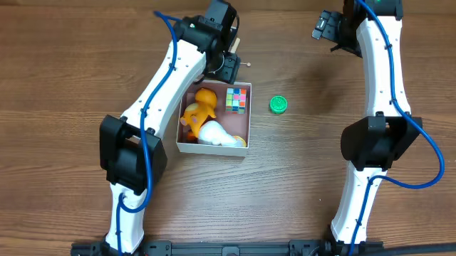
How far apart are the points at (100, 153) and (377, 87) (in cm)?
46.5
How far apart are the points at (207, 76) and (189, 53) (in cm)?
20.9
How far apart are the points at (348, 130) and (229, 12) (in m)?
0.326
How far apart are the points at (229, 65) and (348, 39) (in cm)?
26.9
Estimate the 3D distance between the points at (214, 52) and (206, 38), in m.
0.039
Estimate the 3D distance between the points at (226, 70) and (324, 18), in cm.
27.0
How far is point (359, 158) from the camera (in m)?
0.584
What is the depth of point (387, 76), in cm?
54.1
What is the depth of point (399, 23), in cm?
56.2
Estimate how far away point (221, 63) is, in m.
0.715
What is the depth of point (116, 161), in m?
0.517
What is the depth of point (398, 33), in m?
0.561
